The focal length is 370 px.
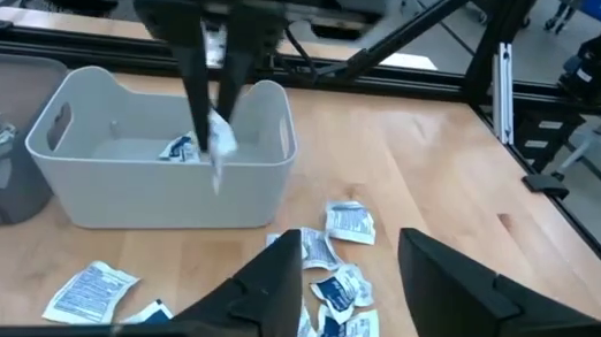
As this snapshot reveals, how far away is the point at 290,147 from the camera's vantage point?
0.316m

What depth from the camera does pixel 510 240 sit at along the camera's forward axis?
0.375 m

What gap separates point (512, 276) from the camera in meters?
0.339

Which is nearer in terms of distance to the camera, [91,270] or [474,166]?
[91,270]

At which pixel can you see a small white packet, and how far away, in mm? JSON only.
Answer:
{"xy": [219, 139], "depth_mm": 202}

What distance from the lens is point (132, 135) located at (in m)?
0.398

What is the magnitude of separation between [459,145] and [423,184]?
4.83 inches

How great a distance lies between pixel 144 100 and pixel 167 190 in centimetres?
13.6

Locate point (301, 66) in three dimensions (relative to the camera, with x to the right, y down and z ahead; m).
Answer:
(0.001, -0.153, 0.560)

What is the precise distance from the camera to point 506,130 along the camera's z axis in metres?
0.534

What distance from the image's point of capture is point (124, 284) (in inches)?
10.86

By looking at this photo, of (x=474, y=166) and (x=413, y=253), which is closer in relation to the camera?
(x=413, y=253)

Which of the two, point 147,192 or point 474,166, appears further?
point 474,166

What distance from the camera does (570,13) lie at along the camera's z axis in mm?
3549

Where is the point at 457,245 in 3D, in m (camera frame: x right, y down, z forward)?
(0.155, 0.076, 0.359)

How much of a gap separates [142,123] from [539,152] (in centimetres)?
67.8

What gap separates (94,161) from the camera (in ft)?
0.847

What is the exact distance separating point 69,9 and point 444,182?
38.7cm
